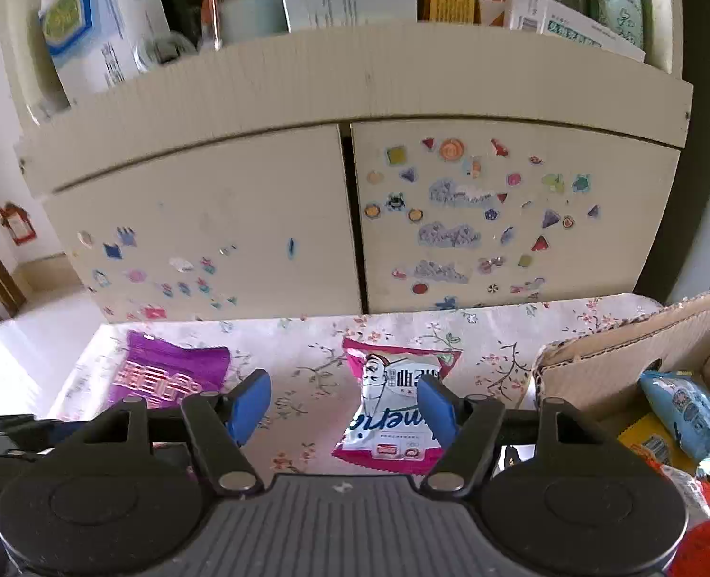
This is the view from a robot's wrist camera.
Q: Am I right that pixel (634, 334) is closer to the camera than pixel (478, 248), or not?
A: yep
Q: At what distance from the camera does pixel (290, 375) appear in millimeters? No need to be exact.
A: It's about 237 millimeters away.
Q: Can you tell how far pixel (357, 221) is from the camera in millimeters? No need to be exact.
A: Depth: 233 millimeters.
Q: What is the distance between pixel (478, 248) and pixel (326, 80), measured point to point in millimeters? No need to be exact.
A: approx 151 millimeters
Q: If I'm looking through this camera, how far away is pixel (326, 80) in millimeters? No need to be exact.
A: It's roughly 169 millimeters from the lens.
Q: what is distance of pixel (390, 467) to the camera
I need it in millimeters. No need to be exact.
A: Roughly 169 millimeters from the viewpoint.
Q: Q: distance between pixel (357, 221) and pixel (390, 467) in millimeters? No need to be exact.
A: About 154 millimeters apart.
